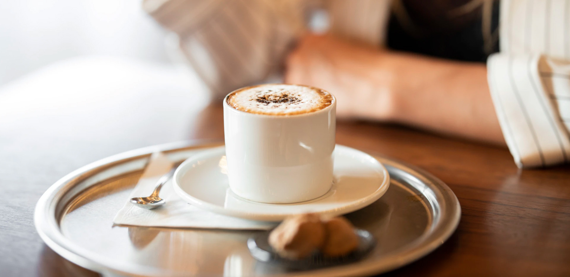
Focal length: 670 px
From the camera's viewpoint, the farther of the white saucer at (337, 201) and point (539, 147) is point (539, 147).
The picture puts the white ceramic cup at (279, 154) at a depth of 44.9 cm.
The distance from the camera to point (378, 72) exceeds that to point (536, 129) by 14.5 cm.
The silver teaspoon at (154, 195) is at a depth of 48.0 cm.
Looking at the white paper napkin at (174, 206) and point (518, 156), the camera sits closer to the white paper napkin at (174, 206).
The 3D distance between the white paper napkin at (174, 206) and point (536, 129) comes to 31.8 cm.
